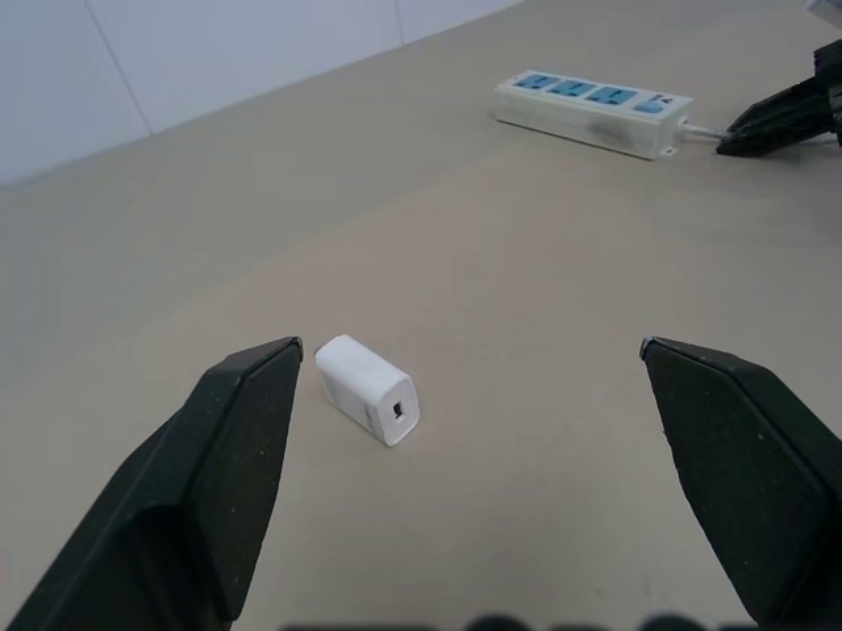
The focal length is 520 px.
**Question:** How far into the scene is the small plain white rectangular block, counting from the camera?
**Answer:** Approx. 21.4 cm

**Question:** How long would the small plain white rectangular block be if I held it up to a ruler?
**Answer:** Approx. 5.4 cm

